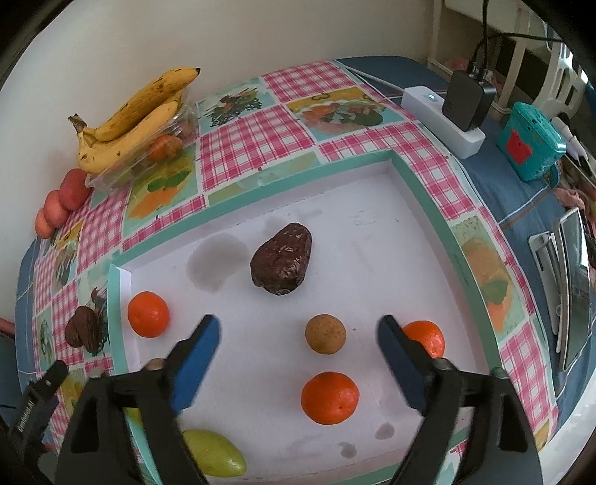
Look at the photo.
Zoomed in at the bottom of this image and scrolling up, which of the dark avocado or the black adapter comes into view first?
the dark avocado
Viewing this image upside down (turned, not mirrored), which side of the small brown round fruit @ column 324, row 332 is the black adapter on, right or left?
left
If this camera image were flipped horizontally twice, which side of the black adapter would the dark avocado be on: right or left?
left
To centre the white tray @ column 409, row 231 in the next shot, should the wrist yaw left or right?
right
If a waterline drawn on the image rose steadily from its bottom edge, which of the small brown round fruit @ column 324, row 332 or the dark avocado would it reach last?
the dark avocado
